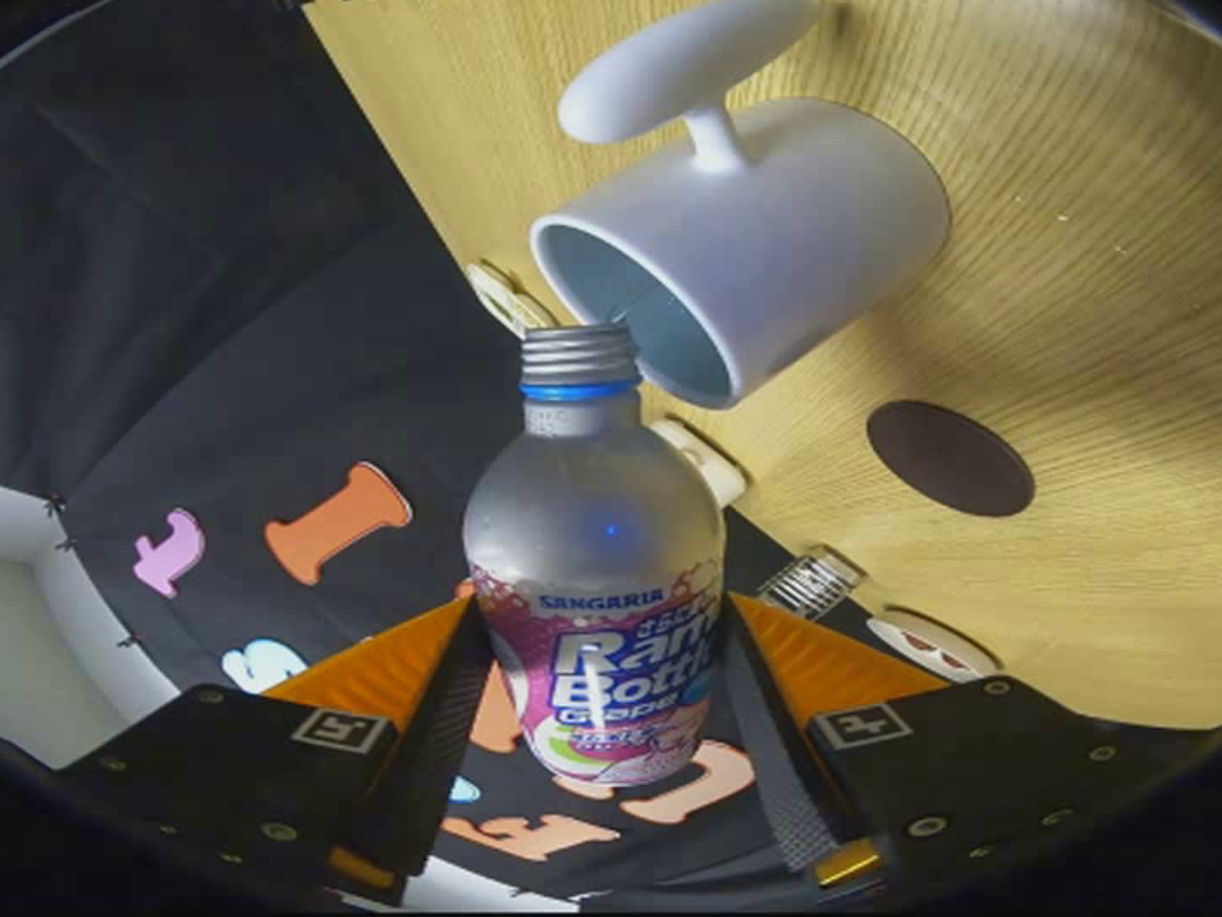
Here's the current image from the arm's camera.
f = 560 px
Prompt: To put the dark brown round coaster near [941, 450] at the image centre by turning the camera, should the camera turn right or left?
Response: right

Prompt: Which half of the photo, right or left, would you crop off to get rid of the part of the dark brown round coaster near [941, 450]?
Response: right

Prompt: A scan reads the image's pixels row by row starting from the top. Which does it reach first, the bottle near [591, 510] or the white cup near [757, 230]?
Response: the white cup

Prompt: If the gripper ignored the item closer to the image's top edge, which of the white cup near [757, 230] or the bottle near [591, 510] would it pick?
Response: the bottle

